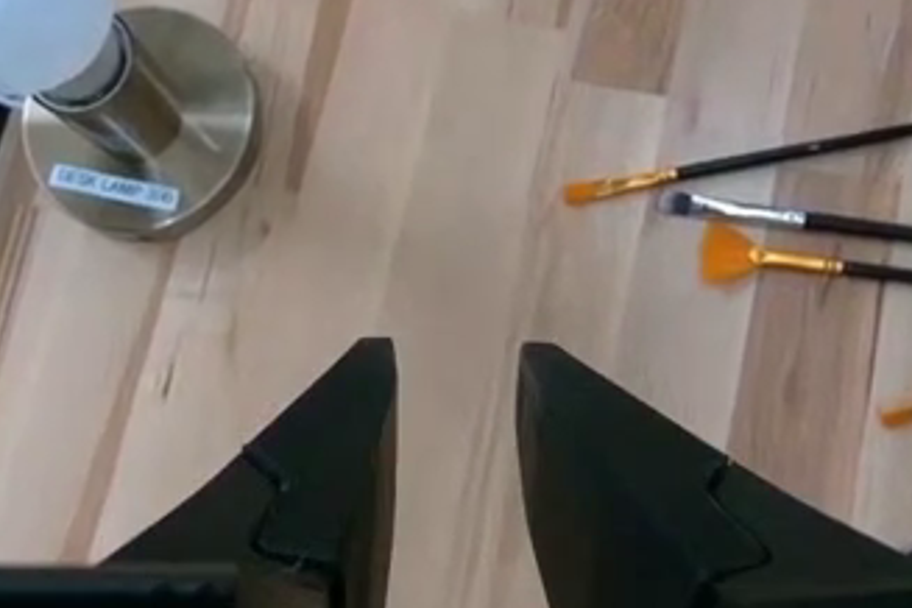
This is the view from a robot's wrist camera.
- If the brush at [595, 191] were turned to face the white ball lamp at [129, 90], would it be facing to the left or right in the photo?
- left
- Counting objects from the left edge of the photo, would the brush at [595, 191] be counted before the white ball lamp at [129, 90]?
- no
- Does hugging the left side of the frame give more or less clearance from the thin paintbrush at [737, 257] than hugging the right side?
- more
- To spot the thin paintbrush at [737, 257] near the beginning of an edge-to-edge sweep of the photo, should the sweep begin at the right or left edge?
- right
